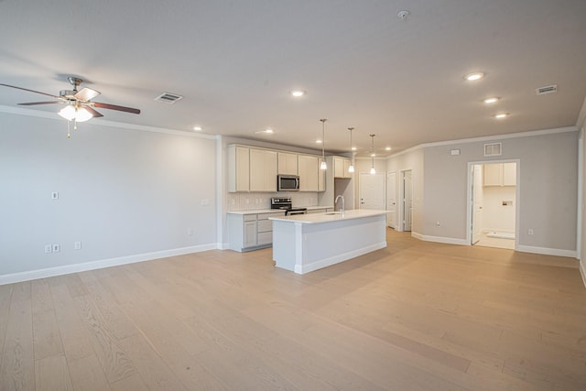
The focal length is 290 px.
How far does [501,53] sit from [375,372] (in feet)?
9.51

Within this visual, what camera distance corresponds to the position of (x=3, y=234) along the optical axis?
4.26 metres

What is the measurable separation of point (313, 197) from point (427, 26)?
6.85m

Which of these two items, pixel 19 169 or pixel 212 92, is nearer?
pixel 212 92

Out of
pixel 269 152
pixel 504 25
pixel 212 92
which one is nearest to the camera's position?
pixel 504 25

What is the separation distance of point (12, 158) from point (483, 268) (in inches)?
306

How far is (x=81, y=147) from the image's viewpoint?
16.1 ft

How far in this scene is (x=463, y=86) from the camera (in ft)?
11.1

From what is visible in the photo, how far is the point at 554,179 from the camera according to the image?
5.94 m

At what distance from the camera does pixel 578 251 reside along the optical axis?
566cm

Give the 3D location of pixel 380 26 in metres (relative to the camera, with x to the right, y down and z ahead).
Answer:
(0.65, -1.25, 2.14)

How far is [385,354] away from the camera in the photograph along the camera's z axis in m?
2.43

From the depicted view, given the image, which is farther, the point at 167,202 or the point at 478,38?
the point at 167,202

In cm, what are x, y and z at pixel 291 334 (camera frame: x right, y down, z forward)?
(-1, 133, 277)

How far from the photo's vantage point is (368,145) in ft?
25.7

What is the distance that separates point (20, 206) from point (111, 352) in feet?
11.2

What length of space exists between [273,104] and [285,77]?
1.01 metres

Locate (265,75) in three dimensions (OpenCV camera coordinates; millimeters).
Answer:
(-287, -1276, 3078)

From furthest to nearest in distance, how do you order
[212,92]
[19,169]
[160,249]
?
[160,249] → [19,169] → [212,92]

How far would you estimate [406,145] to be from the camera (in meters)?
7.80

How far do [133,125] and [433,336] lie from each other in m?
5.76

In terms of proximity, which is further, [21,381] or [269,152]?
[269,152]

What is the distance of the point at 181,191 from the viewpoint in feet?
20.2
